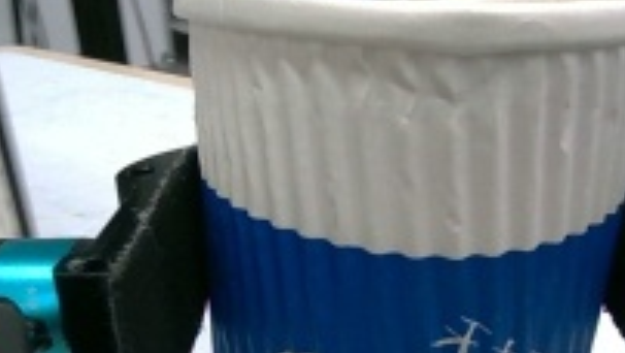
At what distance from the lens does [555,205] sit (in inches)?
2.72

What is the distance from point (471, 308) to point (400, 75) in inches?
1.04

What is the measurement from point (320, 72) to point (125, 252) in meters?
0.029

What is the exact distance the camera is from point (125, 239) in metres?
0.075

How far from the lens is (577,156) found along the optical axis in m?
0.068

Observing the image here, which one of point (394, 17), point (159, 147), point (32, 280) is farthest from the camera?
point (159, 147)

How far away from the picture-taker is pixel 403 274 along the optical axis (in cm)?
6.9

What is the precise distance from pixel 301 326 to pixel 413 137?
26mm

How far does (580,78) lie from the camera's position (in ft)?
0.213

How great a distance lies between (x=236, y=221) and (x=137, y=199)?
15 millimetres

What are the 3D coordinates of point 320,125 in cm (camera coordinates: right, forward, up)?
(0.1, 6.6, 0.5)

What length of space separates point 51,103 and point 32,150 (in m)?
0.104

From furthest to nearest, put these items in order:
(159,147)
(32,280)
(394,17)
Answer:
(159,147), (32,280), (394,17)

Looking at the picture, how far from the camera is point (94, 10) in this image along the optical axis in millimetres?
1504

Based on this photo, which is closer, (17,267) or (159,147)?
(17,267)

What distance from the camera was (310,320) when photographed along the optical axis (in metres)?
0.074

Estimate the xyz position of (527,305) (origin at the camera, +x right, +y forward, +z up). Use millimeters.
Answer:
(24, 72, -14)

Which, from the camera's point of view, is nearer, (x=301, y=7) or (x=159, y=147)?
(x=301, y=7)

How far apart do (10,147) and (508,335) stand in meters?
0.245

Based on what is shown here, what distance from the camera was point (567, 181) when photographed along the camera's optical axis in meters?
0.069

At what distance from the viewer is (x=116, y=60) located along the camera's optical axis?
1568 mm

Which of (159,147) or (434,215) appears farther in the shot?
(159,147)

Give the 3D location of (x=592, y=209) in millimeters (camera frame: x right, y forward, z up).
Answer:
(31, 74, -4)
